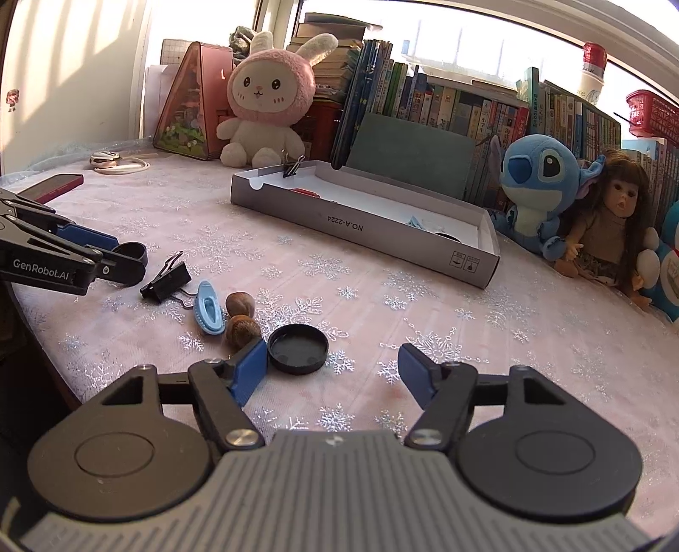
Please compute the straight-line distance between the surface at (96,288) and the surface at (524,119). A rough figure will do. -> roughly 64 centimeters
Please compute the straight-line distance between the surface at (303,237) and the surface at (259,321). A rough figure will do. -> roughly 13 centimeters
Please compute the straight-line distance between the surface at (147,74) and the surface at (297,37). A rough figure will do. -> roughly 35 centimeters
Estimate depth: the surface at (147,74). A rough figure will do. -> roughly 52 centimeters
